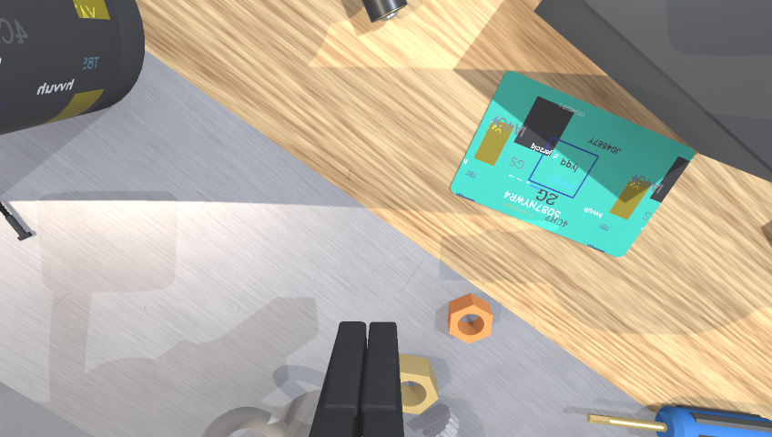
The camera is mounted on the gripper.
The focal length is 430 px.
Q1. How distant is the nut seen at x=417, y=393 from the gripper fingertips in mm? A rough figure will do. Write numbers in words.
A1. ninety-six millimetres

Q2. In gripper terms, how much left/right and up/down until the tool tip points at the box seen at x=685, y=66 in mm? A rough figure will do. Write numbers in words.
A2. eighty-nine millimetres right, then eighty-nine millimetres up

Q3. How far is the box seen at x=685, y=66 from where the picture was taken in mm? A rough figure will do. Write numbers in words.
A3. one hundred nineteen millimetres

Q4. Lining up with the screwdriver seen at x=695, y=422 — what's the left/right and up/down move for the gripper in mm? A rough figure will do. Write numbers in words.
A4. one hundred fifty-seven millimetres right, then seventy-nine millimetres down

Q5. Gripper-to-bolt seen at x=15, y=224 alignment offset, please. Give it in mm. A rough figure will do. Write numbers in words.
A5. one hundred sixty-seven millimetres left, then sixteen millimetres up

